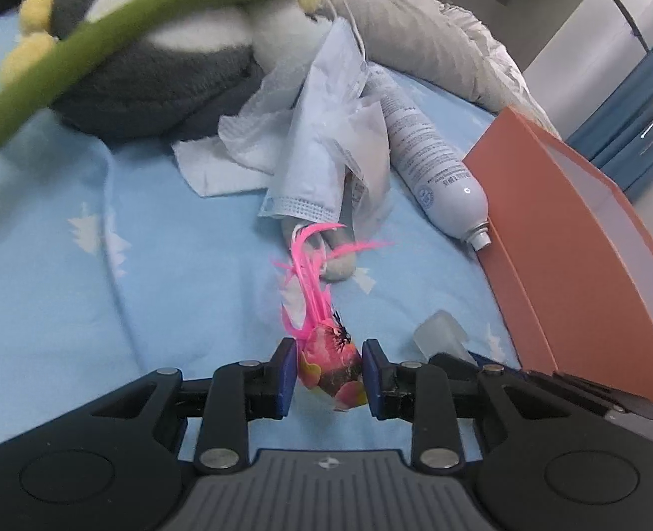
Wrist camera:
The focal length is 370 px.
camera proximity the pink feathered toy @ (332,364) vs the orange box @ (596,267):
The pink feathered toy.
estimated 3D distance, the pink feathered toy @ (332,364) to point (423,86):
56 cm.
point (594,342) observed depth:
22 cm.
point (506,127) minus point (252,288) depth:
12 cm.
